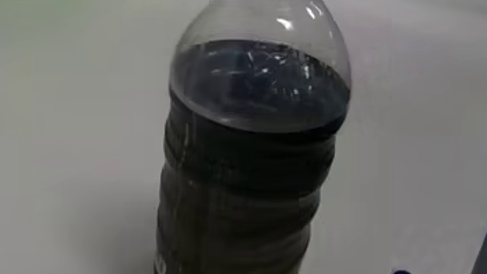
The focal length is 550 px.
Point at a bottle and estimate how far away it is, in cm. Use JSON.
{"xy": [252, 150], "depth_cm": 18.6}
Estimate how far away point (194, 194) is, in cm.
20.7
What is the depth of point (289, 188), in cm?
19.8
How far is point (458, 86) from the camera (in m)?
0.468
